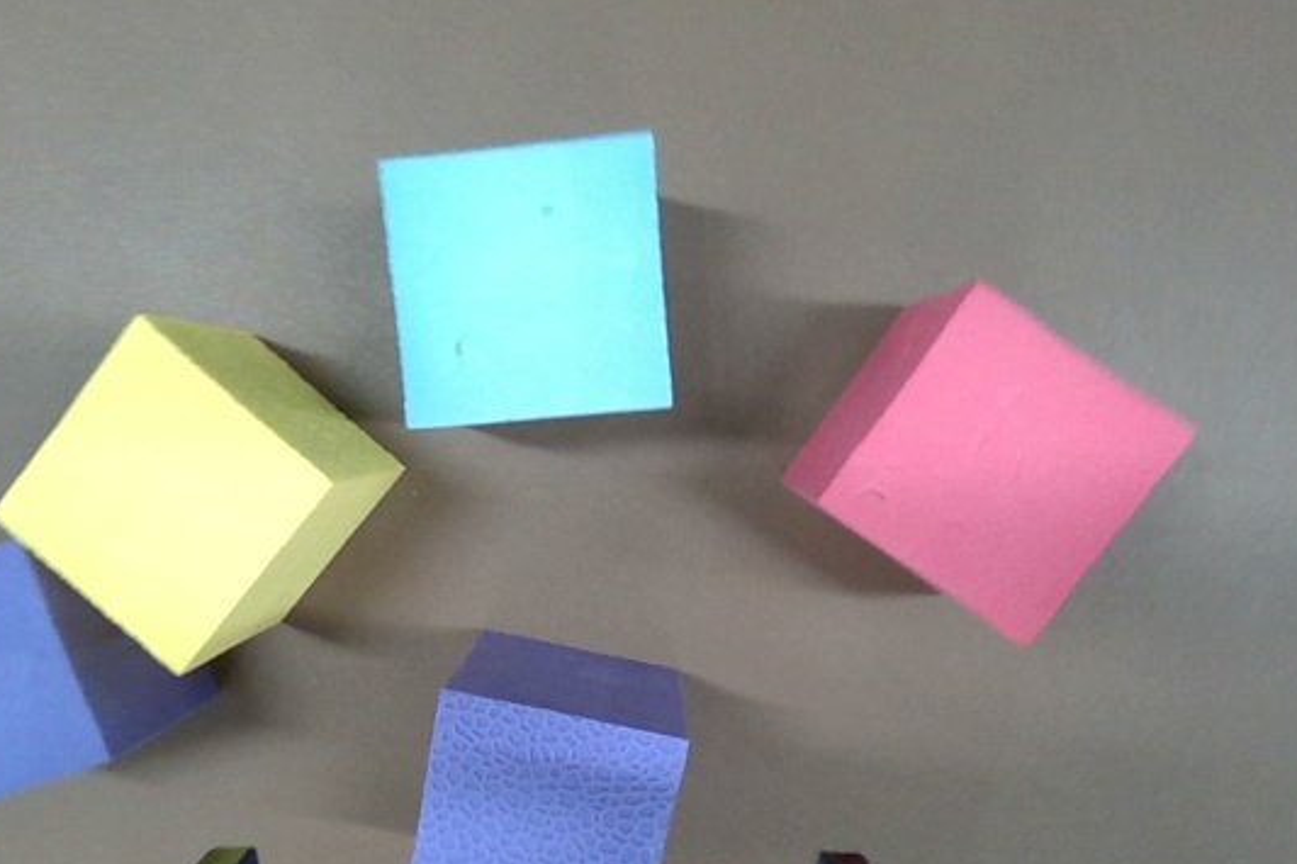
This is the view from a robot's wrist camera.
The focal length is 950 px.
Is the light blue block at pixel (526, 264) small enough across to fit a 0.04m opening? No
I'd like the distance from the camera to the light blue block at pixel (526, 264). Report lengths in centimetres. That's 20.9cm.
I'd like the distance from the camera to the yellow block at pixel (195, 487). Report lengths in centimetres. I'd estimate 21.9cm.
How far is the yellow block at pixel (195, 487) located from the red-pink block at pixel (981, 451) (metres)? Around 0.179m, point to point.
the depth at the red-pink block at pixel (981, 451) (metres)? I'd estimate 0.209m.
